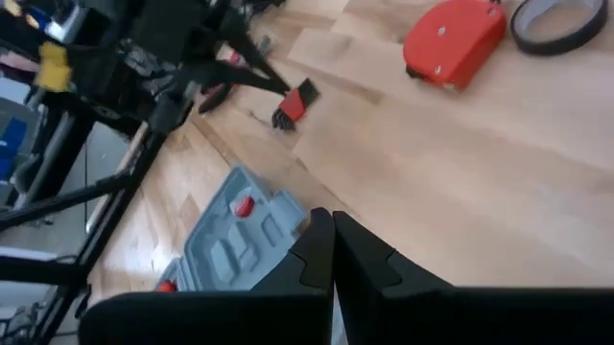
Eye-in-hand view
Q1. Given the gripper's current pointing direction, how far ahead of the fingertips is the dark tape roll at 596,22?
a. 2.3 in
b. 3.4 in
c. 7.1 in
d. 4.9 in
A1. b

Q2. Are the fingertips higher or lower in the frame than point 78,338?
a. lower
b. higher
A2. b

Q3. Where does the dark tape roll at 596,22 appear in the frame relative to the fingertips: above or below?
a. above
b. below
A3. a

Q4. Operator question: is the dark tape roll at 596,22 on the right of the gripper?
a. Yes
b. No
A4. a

